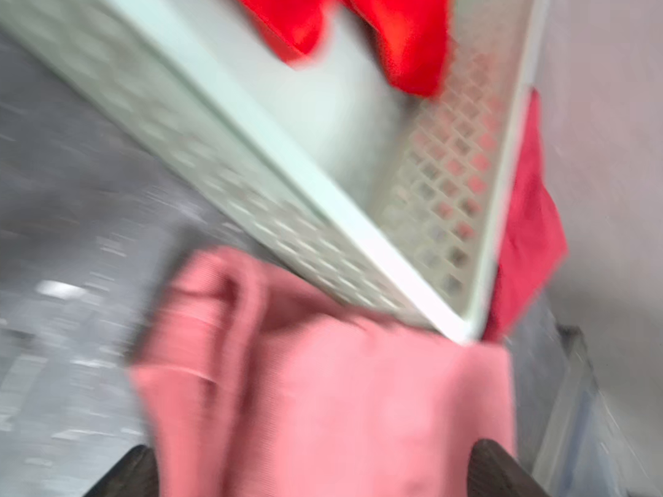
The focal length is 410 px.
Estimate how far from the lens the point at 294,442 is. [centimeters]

17.7 cm

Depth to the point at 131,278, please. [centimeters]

16.3 cm

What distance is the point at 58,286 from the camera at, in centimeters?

14.5 cm

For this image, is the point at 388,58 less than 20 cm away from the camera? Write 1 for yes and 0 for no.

0

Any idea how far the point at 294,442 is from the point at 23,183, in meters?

0.140 m

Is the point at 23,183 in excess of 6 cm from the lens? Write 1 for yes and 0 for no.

1

